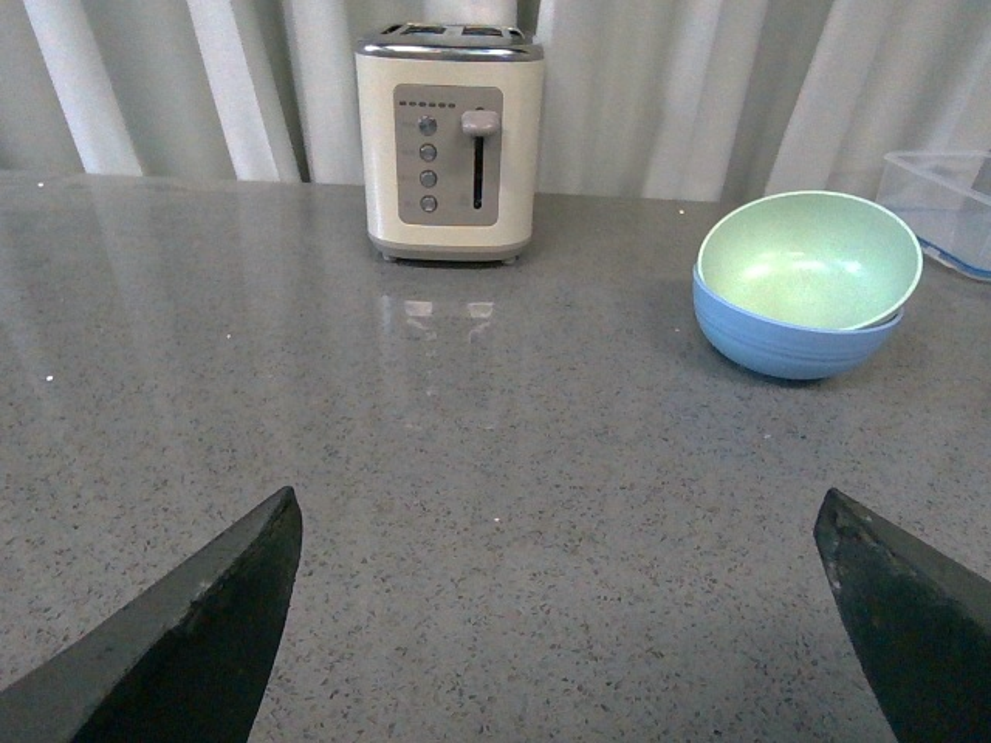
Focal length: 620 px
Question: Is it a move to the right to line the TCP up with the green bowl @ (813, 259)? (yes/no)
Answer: Yes.

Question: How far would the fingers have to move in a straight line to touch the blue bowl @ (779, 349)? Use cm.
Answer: 33.9 centimetres.

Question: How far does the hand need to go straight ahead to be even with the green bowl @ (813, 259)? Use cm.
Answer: 35.6 centimetres.

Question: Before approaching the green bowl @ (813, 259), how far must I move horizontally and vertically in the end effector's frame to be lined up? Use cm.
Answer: 22.5 centimetres to the right, then 7.8 centimetres down.

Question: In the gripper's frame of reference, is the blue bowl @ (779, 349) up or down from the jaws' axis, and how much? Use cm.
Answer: 10.9 centimetres down.

